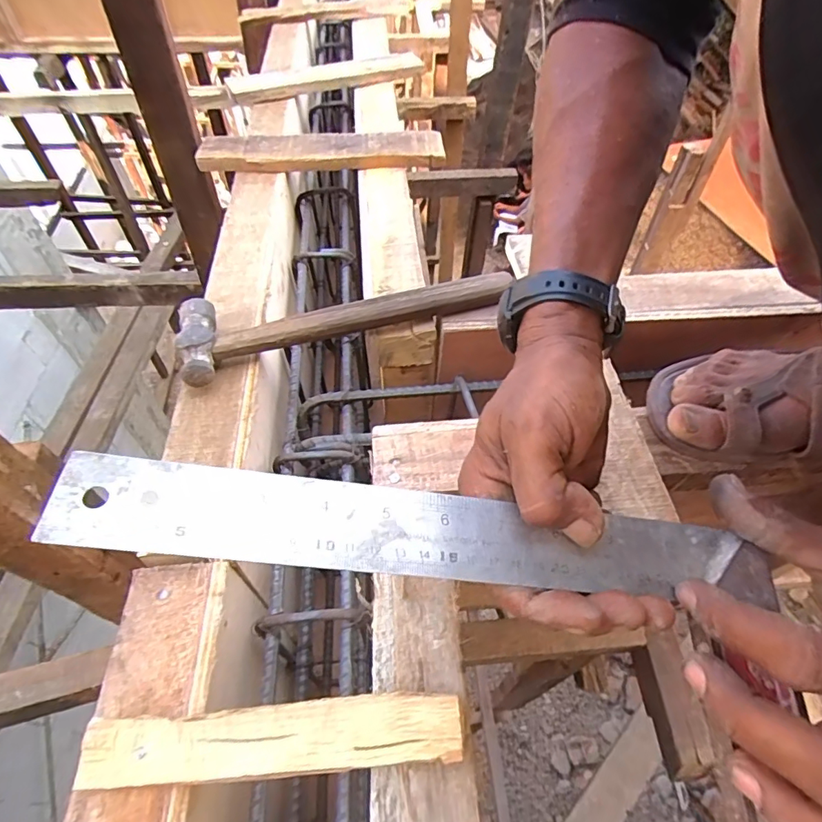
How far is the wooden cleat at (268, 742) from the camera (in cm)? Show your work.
Edges: (78, 759), (464, 722)
True size ≈ 21.1 cm
Size in the image = √((464 − 78)² + (759 − 722)²) = 388 px
Focal length ≈ 500 px
Depth = focal length × true size ÷ size in the image = 500 × 21.1 ÷ 388 = 27.2 cm
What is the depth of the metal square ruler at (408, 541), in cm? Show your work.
Edges: (46, 499), (769, 565)
True size ≈ 30.0 cm
Size in the image = √((769 − 46)² + (565 − 499)²) = 726 px
Depth = focal length × true size ÷ size in the image = 500 × 30.0 ÷ 726 = 20.7 cm
